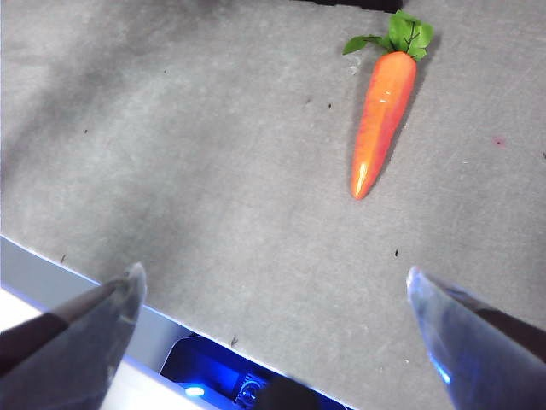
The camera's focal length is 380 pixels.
jaw tips to the carrot located at x=383, y=120 forward along the gripper's pointing direction ... 23.4 centimeters
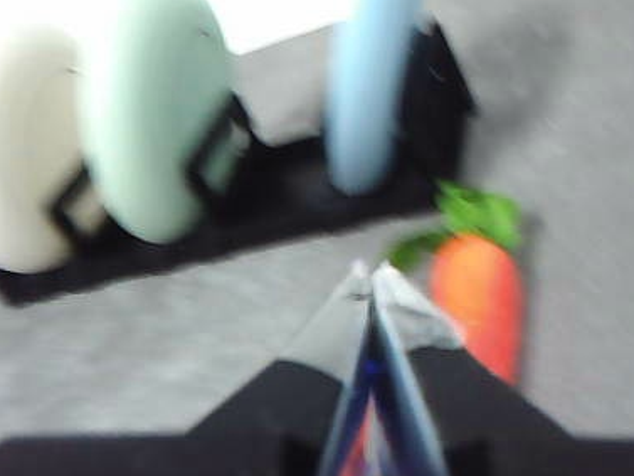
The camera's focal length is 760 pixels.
jaw tips to the carrot located at x=478, y=298 forward along the gripper's pointing direction ... 19.2 centimeters
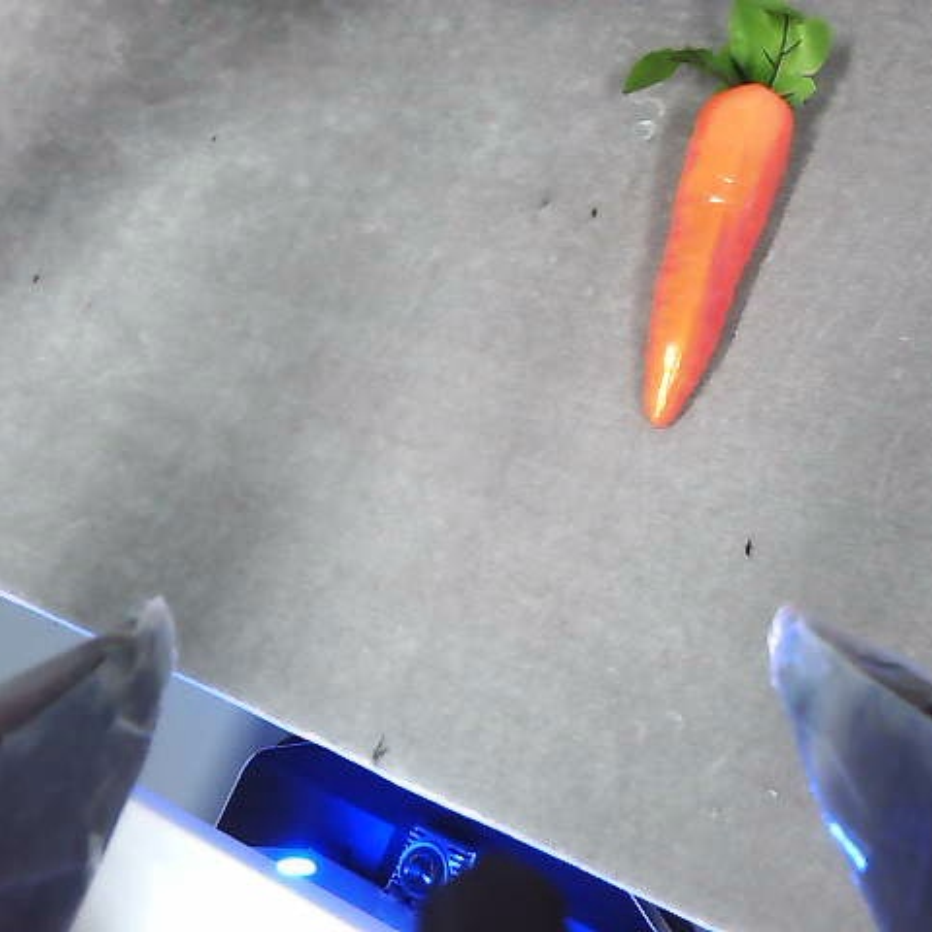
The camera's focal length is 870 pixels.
jaw tips to the carrot located at x=715, y=216 forward along the gripper's pointing direction ... 23.9 centimeters
